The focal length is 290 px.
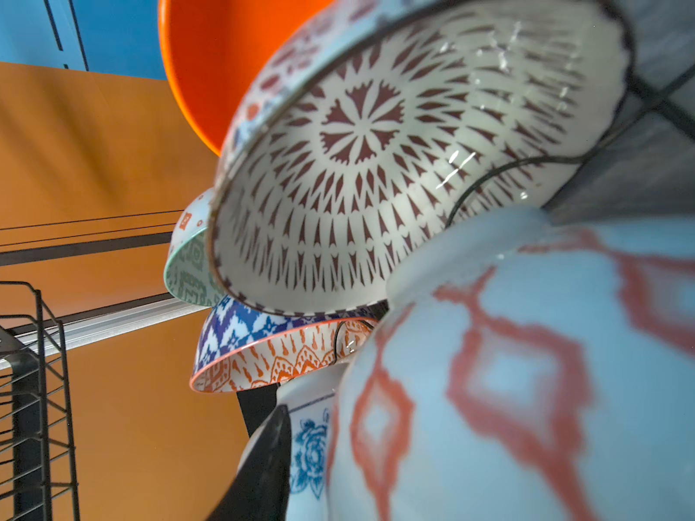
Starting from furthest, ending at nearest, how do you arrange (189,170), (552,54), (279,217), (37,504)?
(189,170) → (37,504) → (279,217) → (552,54)

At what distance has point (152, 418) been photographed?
0.630 metres

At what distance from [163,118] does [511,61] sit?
0.278 m

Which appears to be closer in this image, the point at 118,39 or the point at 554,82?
the point at 554,82

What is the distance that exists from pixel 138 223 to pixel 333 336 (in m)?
0.322

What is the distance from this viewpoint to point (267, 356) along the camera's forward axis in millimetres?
225

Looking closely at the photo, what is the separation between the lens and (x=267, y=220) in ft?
0.332

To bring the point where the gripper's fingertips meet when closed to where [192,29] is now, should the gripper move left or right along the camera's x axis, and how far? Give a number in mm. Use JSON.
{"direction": "left", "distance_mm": 47}

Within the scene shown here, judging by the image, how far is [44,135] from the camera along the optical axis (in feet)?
0.724

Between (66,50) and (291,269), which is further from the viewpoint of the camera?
(66,50)

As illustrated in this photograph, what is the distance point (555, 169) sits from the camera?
0.324 ft

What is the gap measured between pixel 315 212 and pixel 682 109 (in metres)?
0.109

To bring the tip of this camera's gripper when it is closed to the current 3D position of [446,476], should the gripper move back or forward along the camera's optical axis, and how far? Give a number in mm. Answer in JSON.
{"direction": "back", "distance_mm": 46}

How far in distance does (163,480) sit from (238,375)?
0.613 metres

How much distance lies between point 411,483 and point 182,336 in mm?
797

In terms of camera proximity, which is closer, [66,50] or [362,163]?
[362,163]

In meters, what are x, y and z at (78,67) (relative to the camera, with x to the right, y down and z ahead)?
(-0.184, -0.124, 0.189)

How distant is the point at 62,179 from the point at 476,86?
1.168ft

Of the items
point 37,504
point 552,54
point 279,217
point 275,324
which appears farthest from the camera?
point 37,504

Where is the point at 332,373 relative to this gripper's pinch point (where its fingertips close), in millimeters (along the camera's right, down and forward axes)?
(-3, 8, 61)

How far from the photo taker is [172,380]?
672 millimetres

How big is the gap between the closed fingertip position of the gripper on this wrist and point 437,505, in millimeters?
51

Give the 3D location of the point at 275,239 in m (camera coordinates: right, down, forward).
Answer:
(-0.027, -0.008, 0.106)

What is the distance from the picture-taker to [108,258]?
0.424 metres

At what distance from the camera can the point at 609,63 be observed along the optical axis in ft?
0.216

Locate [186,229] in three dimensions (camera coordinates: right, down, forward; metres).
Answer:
(-0.090, -0.016, 0.160)

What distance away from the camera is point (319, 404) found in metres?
0.139
